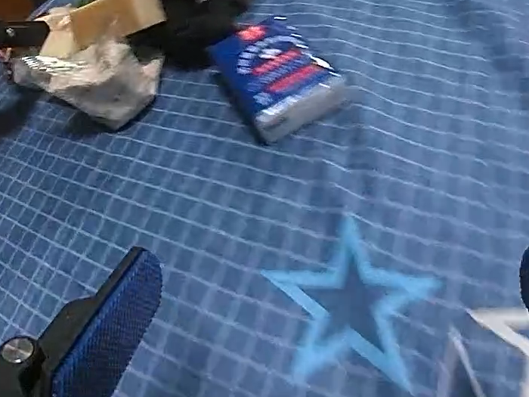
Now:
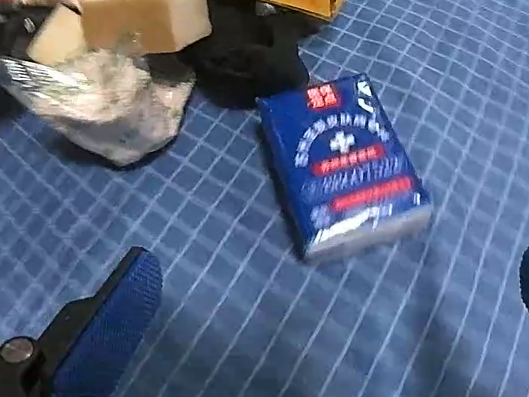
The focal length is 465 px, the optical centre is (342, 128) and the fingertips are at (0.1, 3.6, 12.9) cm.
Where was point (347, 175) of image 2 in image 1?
[278, 70]
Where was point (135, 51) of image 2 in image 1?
[115, 31]
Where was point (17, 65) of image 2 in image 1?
[30, 61]
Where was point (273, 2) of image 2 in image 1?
out of view
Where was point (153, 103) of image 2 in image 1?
[135, 68]
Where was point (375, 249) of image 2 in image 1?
[313, 124]
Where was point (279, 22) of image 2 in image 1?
[216, 5]
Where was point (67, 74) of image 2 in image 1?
[68, 61]
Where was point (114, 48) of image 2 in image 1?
[99, 38]
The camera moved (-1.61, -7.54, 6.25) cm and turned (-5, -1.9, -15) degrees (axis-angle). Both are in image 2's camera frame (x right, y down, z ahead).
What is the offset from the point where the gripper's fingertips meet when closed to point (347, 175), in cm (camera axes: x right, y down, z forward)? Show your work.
In image 1: (278, 70)
Lens distortion: small
Corrected for the turn = (278, 70) rotated by (5, 1.9, 15) degrees = (315, 16)
Disparity in y = 16 − 175 = -159 px
Pixels from centre = 16 − 128 = -112 px
Depth = (focal length × move down − pixels from centre × move ahead) / disparity = (465 × (-7.54) − (-112) × 6.25) / (-159) = (-3506.1 − (-700)) / (-159) = -2806.1 / (-159) = 17.6 cm
Right of the camera = (x − centre x) × depth / focal length = (347 − 342) × 17.6 / 465 = 0.2 cm
Down from the camera = (y − centre y) × depth / focal length = (175 − 128) × 17.6 / 465 = 1.8 cm
Offset = (right, down, depth) − fingertips = (0.2, 1.8, 17.6) − (0.1, 3.6, 12.9) = (0.1, -1.8, 4.7) cm
Would closing now pinch that exact spot? no
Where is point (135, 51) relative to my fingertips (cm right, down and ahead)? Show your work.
In image 1: (115, 31)
Lens distortion: too large to triangulate
Depth ≈ 18.5 cm
Right of the camera ≈ -8.9 cm
Down from the camera ≈ -3.4 cm
Offset = (right, down, depth) − fingertips = (-8.9, -3.4, 18.5) − (0.1, 3.6, 12.9) = (-9.0, -7.0, 5.6) cm
Would closing now pinch that exact spot? no
